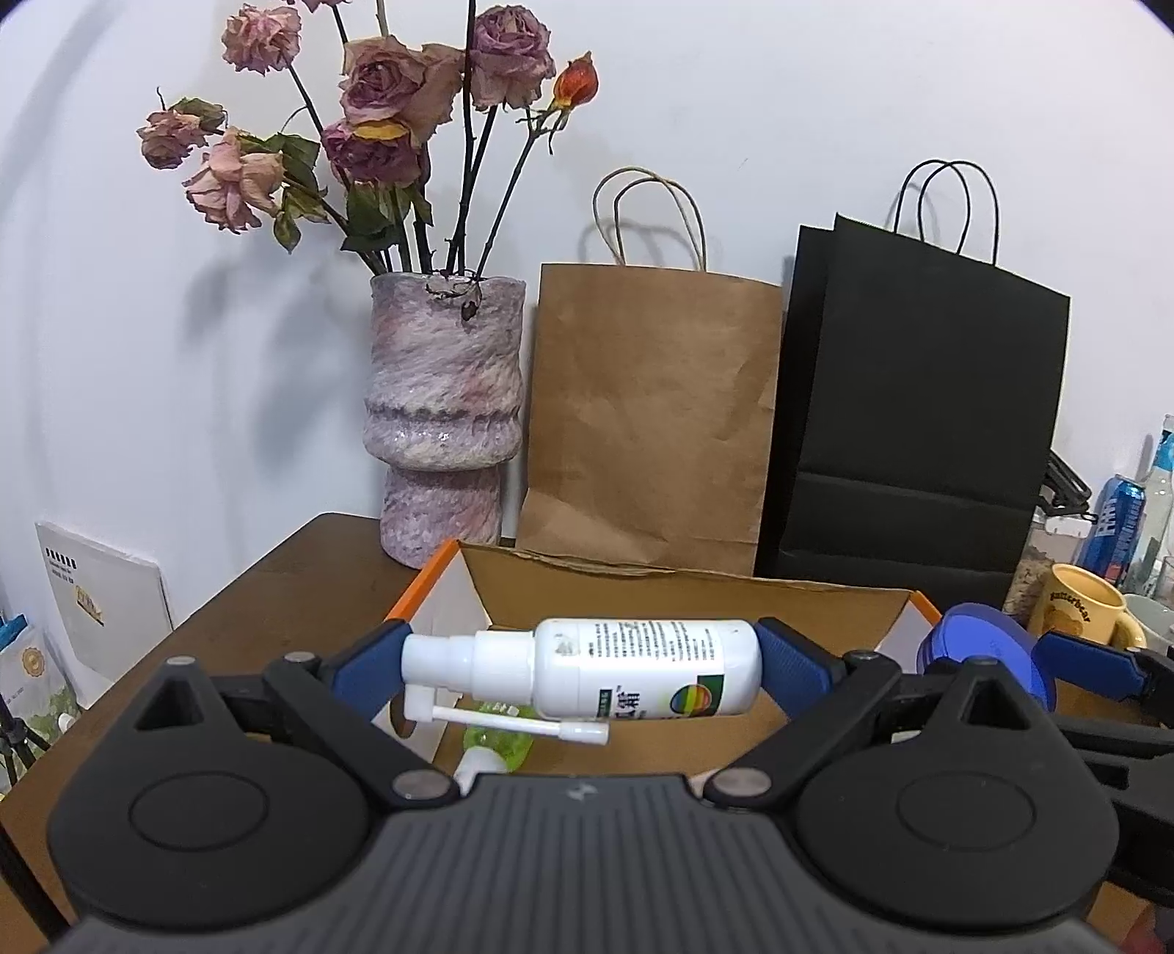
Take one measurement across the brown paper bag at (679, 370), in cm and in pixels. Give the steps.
Actual size ≈ 20.2 cm
Opposite edges: (534, 356), (775, 380)
Size in the image = √((775 - 534)² + (380 - 356)²) = 242 px
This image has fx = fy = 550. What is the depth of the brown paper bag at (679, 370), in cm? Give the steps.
Depth = focal length × actual size / size in the image = 550 × 20.2 / 242 = 45.9 cm
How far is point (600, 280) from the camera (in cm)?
42.7
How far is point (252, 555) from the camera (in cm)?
60.1
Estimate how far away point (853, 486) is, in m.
0.391
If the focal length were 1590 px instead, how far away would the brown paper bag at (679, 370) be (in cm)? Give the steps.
Depth = focal length × actual size / size in the image = 1590 × 20.2 / 242 = 132.7 cm
